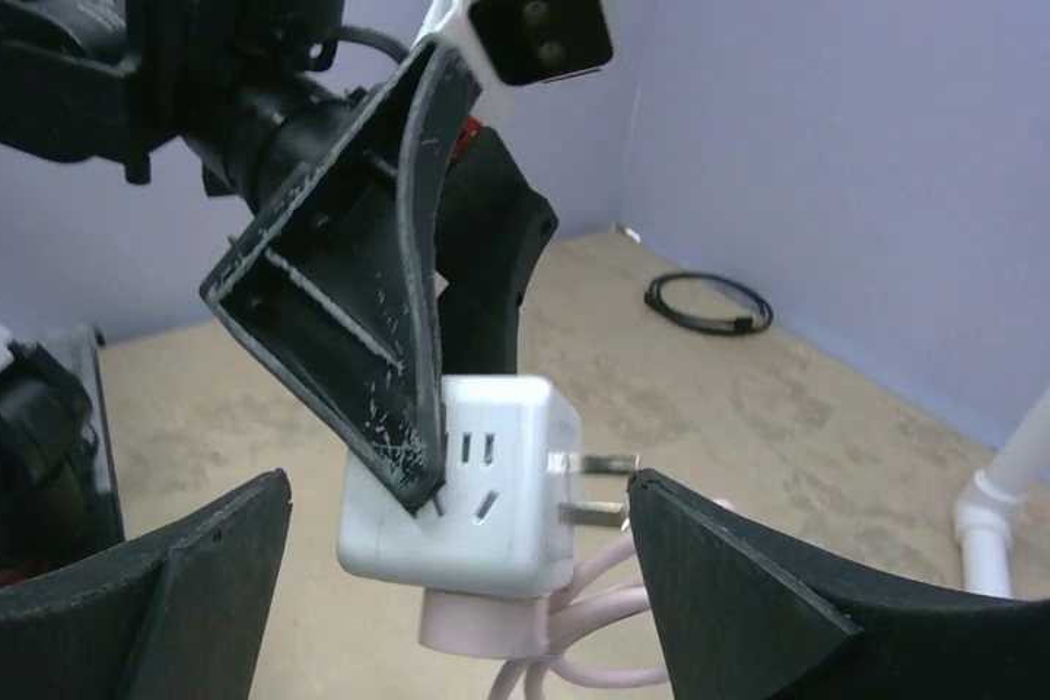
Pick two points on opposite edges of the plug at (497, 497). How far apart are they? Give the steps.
Actual size ≈ 6.7 cm
Edge pixels: (416, 585), (576, 413)
Size in the image = √((576 - 416)² + (585 - 413)²) = 235 px
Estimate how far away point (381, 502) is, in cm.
16.9
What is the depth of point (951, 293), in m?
0.61
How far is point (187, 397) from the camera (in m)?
0.60
